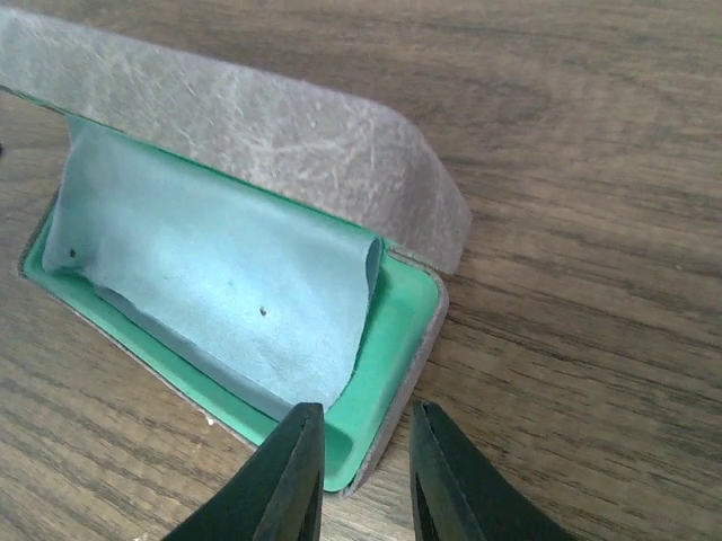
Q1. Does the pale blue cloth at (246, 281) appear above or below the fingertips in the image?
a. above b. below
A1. a

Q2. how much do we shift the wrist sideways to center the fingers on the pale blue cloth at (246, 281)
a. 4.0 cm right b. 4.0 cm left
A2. b

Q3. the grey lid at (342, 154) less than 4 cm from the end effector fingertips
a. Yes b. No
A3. b

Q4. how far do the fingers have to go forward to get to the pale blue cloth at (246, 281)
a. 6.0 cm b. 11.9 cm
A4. a

